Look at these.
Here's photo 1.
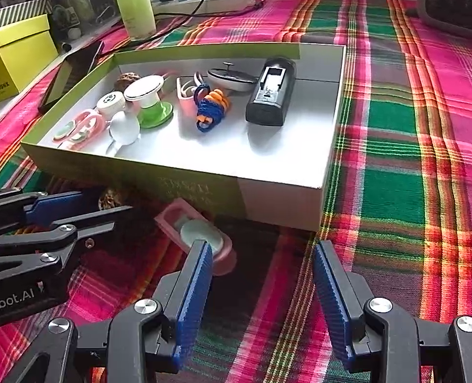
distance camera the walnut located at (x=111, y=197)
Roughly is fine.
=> 169 millimeters
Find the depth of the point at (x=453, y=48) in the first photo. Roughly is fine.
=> 253 millimeters
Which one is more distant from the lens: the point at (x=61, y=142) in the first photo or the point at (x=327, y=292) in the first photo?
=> The point at (x=61, y=142) in the first photo
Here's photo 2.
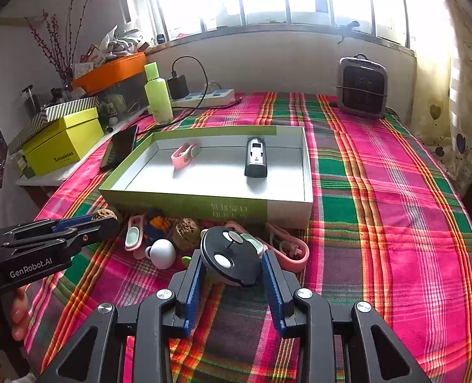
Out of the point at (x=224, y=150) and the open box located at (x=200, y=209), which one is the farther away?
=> The point at (x=224, y=150)
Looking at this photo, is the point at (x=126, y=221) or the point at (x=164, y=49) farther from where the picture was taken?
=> The point at (x=164, y=49)
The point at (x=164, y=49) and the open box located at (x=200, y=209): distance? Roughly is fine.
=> 692 millimeters
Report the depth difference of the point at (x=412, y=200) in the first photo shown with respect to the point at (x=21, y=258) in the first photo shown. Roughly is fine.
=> 58 millimeters
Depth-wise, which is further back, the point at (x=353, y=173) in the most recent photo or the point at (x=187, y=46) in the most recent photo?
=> The point at (x=187, y=46) in the most recent photo
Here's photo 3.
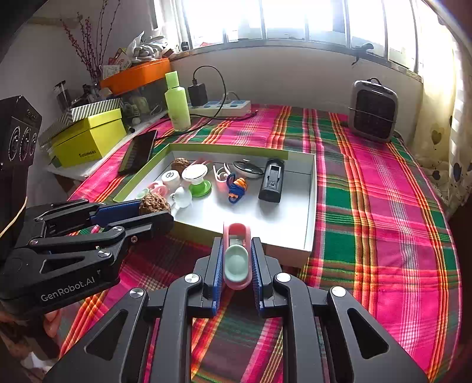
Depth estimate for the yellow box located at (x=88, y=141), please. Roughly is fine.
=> 366 millimeters
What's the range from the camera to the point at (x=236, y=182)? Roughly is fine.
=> 222 millimeters
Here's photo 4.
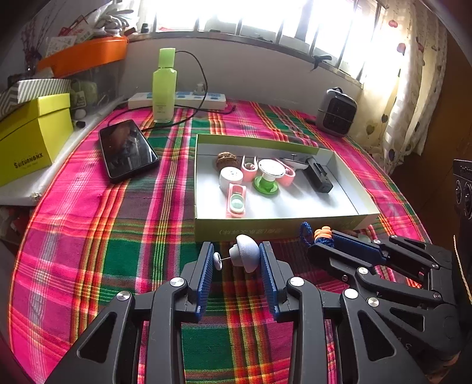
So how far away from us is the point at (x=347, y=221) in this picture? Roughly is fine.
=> 186 millimeters
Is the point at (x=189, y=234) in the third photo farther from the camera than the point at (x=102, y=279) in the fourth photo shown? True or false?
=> True
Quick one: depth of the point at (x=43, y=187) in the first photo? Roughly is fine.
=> 220 millimeters
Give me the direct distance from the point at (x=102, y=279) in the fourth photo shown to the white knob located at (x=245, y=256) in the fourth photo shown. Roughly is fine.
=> 131 millimeters
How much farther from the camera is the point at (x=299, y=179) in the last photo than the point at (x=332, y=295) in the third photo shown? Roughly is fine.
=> 202 millimeters
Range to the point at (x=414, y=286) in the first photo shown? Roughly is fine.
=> 119 millimeters
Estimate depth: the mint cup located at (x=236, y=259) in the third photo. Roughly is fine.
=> 104 millimeters
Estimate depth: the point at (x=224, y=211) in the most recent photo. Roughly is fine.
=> 195 millimeters
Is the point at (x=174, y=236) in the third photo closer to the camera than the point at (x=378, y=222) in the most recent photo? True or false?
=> True
